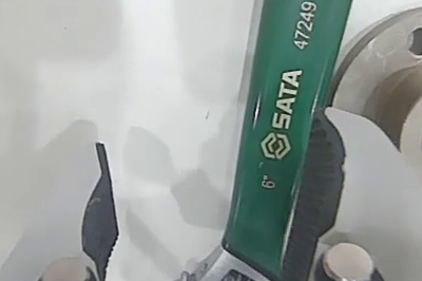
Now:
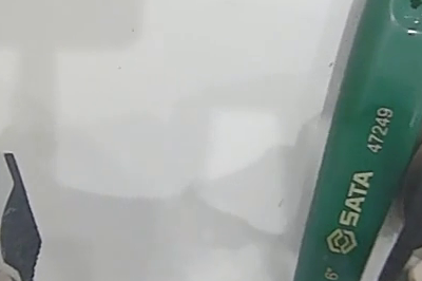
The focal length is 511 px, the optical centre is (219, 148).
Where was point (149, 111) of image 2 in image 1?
[70, 32]
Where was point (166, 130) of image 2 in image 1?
[89, 50]
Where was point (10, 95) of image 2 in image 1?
out of view
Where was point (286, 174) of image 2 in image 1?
[212, 87]
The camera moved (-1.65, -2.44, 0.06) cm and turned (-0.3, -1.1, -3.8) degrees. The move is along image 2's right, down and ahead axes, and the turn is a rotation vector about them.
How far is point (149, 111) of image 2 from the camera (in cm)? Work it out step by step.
Match in image 1: (70, 32)
Lens distortion: small
With the camera's turn undone = (70, 32) rotated by (0.3, 1.1, 3.8) degrees = (88, 21)
Disparity in y = 21 - 111 = -90 px
Pixels from centre = 21 - 148 = -127 px
Depth = (focal length * move down - pixels from centre * move ahead) / disparity = (511 * (-2.44) - (-127) * 0.06) / (-90) = (-1246.84 - (-7.62)) / (-90) = -1239.22 / (-90) = 13.8 cm
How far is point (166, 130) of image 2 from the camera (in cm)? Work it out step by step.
Match in image 1: (89, 50)
Lens distortion: small
With the camera's turn undone = (89, 50) rotated by (0.3, 1.1, 3.8) degrees = (106, 40)
Disparity in y = 40 - 130 = -90 px
Pixels from centre = 40 - 148 = -108 px
Depth = (focal length * move down - pixels from centre * move ahead) / disparity = (511 * (-2.44) - (-108) * 0.06) / (-90) = (-1246.84 - (-6.48)) / (-90) = -1240.36 / (-90) = 13.8 cm
